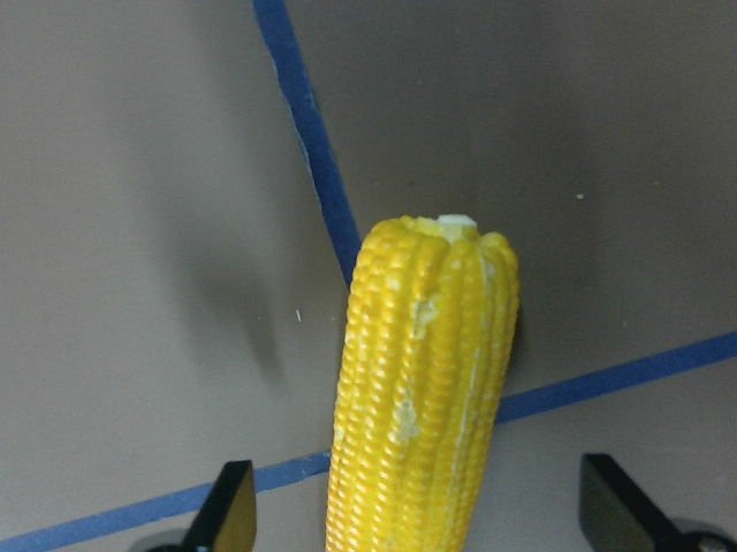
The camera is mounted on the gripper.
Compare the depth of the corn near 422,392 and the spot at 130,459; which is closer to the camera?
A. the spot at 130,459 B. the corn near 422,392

B. the corn near 422,392

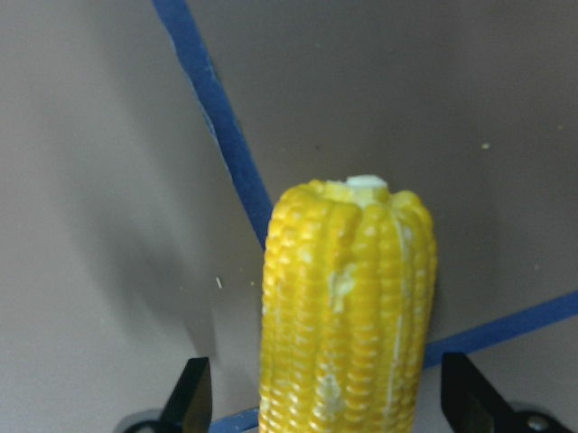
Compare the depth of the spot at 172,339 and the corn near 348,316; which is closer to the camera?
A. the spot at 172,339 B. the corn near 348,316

B. the corn near 348,316

